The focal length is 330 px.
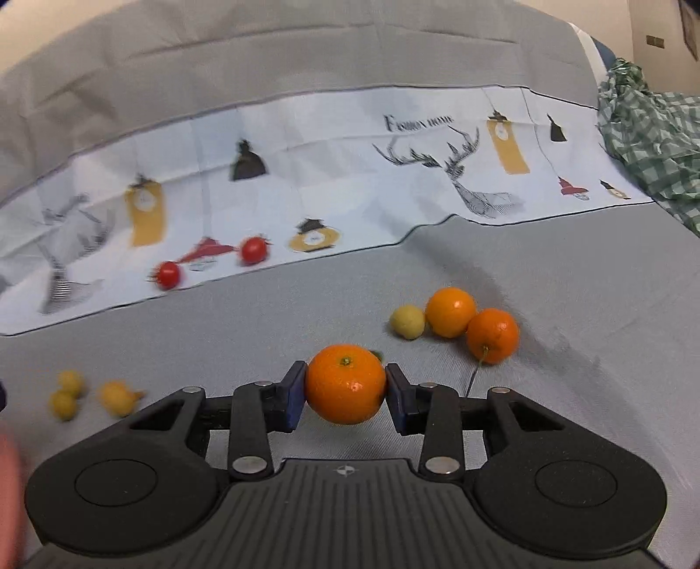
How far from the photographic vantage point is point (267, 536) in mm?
39

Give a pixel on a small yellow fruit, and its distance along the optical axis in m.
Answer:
(407, 322), 0.242 m

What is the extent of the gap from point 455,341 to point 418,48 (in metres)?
0.53

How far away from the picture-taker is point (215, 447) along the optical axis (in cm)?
17.0

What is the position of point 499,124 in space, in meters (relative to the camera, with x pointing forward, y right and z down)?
(0.495, 0.278, -0.309)

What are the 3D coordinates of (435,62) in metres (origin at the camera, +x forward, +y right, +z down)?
(0.476, 0.161, -0.422)

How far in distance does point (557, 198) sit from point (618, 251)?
0.535 ft

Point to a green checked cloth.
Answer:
(648,140)

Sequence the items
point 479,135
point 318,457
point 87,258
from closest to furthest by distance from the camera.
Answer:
point 318,457 < point 87,258 < point 479,135

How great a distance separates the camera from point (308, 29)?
1.342ft

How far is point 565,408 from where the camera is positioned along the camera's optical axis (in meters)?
0.17

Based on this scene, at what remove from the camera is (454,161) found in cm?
47.4

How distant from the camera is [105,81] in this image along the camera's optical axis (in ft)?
1.05

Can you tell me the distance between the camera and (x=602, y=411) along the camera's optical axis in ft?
0.52

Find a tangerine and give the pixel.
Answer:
(346, 372)

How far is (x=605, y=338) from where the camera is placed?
0.689 ft

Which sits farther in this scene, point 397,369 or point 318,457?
point 318,457

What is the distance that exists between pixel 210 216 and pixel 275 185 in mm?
105

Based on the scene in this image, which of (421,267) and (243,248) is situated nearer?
(421,267)

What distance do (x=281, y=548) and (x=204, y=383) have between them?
21.2 centimetres
